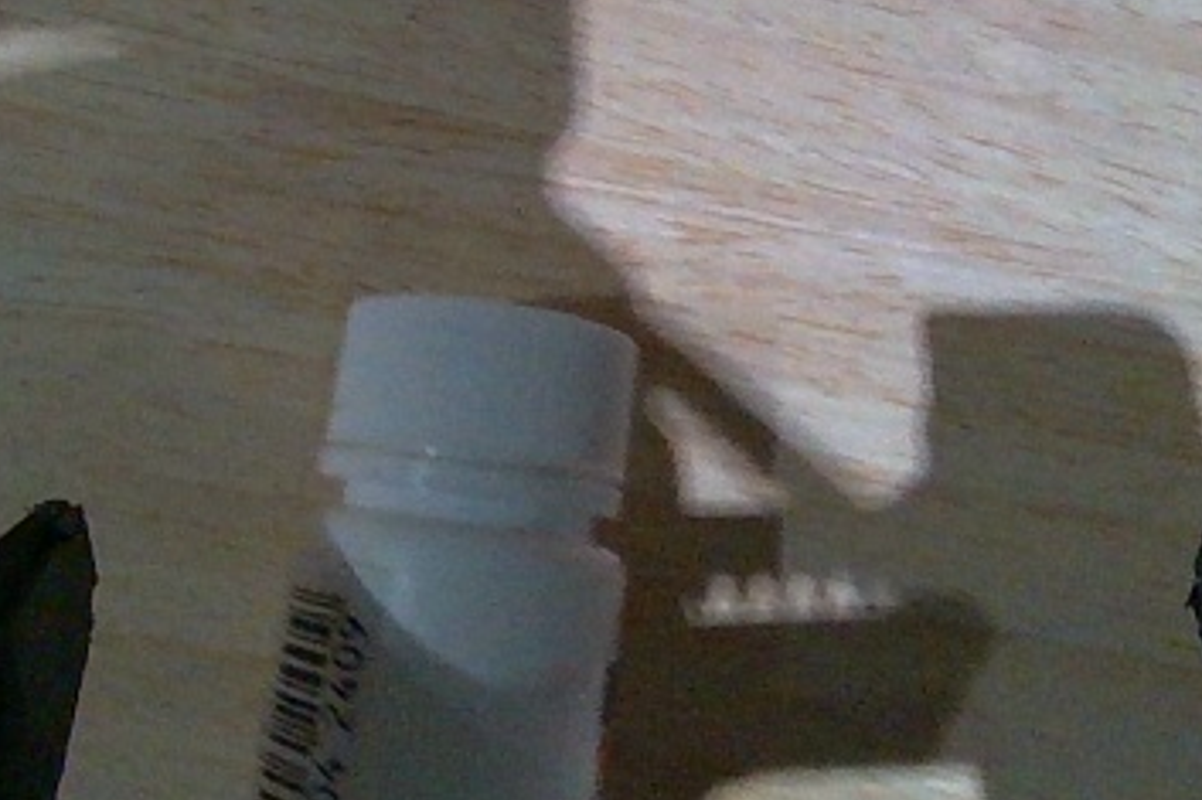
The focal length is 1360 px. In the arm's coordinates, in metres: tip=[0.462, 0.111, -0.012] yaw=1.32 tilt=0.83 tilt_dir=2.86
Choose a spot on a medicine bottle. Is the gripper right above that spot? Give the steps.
Medicine bottle: at (434, 716)
Going straight down, the gripper lands at: (631, 555)
Gap right in the picture ≈ -0.014 m
Gap up in the picture ≈ -0.012 m
Picture right, in the arm's axes = (cos(yaw), sin(yaw)) = (cos(1.32), sin(1.32)) = (0.248, 0.969)
Picture up, in the arm's axes = (-sin(yaw), cos(yaw)) = (-0.969, 0.248)
Move = gap right · picture right + gap up · picture up = -0.014 · (0.248, 0.969) + (-0.012) · (-0.969, 0.248) = (0.008, -0.017) m
Target = tip + move = (0.462, 0.111) + (0.008, -0.017) = (0.470, 0.094) m
Length of the move = √(0.008² + (-0.017)²) = 0.019 m
Lined up (within 0.02 m)? 0.019 < 0.02, so yes
